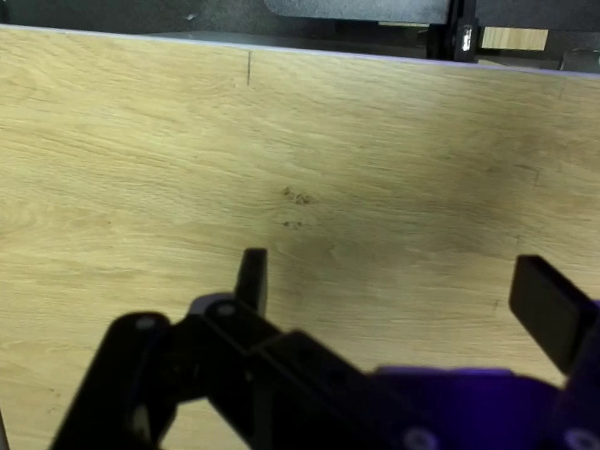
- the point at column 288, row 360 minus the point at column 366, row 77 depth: -25.6 cm
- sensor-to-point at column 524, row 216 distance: 37.8 cm
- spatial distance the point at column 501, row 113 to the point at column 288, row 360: 31.9 cm
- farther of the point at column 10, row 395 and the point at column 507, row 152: the point at column 10, row 395
